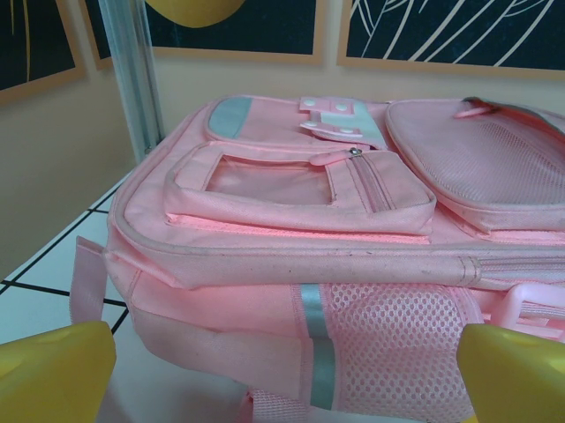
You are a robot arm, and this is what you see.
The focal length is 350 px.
Estimate the real-world distance between pixel [269, 74] and pixel [448, 96]. Use centimeters. Just the number. -> 22.6
What distance separates pixel [95, 32] from the camera, in centimeters? Just the number. -> 40.8
Which sits closer to the camera, pixel [347, 160] or pixel [88, 405], in this frame? -> pixel [88, 405]
What's the camera's distance to pixel [269, 74], in centimeters? Just the number. -> 45.5
Along the viewing direction, how far away is pixel [448, 96], in centimeters? Just the number. -> 43.0
What's the z-distance of pixel [139, 27] from the camera, in centimeters? Just the number. -> 44.5
Is pixel [383, 314] more than 7 centimeters from where the picture was taken? Answer yes or no. -> Yes.
